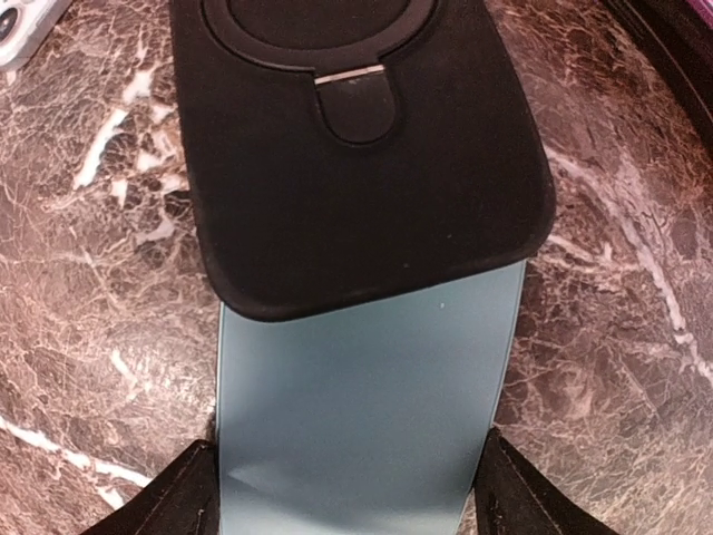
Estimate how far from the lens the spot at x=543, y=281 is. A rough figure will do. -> ~9 cm.
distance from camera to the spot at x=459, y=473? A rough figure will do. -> ~9 cm.
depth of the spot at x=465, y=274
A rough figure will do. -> ~7 cm.
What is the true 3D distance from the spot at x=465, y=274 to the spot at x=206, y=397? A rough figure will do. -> ~7 cm.
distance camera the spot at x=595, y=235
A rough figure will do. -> ~9 cm.
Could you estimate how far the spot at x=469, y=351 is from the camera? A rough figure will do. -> ~9 cm.
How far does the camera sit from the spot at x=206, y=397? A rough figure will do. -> ~9 cm.
